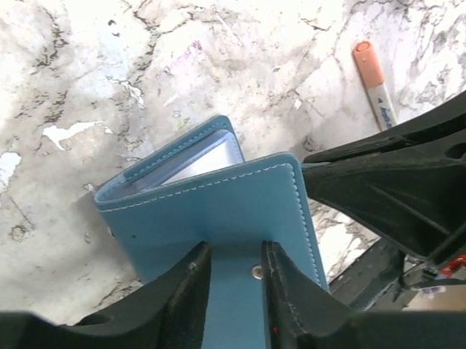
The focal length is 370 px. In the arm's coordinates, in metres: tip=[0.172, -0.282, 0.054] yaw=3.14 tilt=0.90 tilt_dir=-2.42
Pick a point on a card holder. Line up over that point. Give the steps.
Card holder: pixel (214, 198)
Spot straight below the gripper: (235, 249)
Gap right in the image ≈ -0.009 m
Gap up in the image ≈ 0.024 m
Image right, in the arm's axes = (cos(yaw), sin(yaw)) = (cos(3.14), sin(3.14)) = (-1.000, 0.002)
Image up, in the arm's axes = (-sin(yaw), cos(yaw)) = (-0.002, -1.000)
Move = gap right × image right + gap up × image up = -0.009 × (-1.000, 0.002) + 0.024 × (-0.002, -1.000) = (0.009, -0.024) m
Goal = tip + move = (0.172, -0.282) + (0.009, -0.024) = (0.181, -0.306) m
Distance to move = √(0.009² + (-0.024)²) = 0.026 m
Already lined up (within 0.02 m)? 0.026 ≥ 0.02, so no
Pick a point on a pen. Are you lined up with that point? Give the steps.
Pen: pixel (365, 57)
Spot straight below the gripper: (235, 249)
Gap right in the image ≈ 0.144 m
Gap up in the image ≈ 0.078 m
Image right, in the arm's axes = (cos(yaw), sin(yaw)) = (cos(3.14), sin(3.14)) = (-1.000, 0.002)
Image up, in the arm's axes = (-sin(yaw), cos(yaw)) = (-0.002, -1.000)
Move = gap right × image right + gap up × image up = 0.144 × (-1.000, 0.002) + 0.078 × (-0.002, -1.000) = (-0.144, -0.078) m
Goal = tip + move = (0.172, -0.282) + (-0.144, -0.078) = (0.028, -0.360) m
Distance to move = √((-0.144)² + (-0.078)²) = 0.164 m
Lined up (within 0.02 m)? 0.164 ≥ 0.02, so no
